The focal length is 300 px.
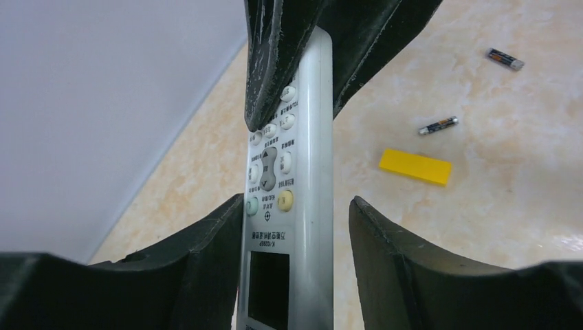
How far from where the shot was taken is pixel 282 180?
11.2cm

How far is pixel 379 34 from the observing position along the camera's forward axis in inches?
4.50

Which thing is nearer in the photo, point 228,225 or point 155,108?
point 228,225

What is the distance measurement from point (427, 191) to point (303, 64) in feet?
0.877

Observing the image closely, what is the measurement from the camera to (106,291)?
4.6 cm

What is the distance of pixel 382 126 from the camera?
0.386m

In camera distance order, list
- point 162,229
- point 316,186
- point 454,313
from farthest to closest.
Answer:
point 162,229
point 316,186
point 454,313

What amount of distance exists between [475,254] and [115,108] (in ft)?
1.867

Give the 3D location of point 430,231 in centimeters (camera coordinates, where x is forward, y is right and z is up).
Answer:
(31.0, 14.1, -7.0)

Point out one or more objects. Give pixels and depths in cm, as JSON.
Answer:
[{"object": "remote control", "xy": [295, 172], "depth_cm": 10.7}, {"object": "batteries", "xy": [438, 125], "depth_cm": 34.5}]

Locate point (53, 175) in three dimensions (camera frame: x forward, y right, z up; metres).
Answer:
(0.488, -0.403, -0.018)

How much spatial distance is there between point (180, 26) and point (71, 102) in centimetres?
22.2

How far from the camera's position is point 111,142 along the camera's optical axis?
52.9 cm

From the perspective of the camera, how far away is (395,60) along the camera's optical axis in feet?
1.373

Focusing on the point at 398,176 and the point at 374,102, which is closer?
the point at 398,176

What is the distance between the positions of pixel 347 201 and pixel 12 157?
49.9 centimetres

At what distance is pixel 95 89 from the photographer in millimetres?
481

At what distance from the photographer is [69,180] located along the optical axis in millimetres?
506
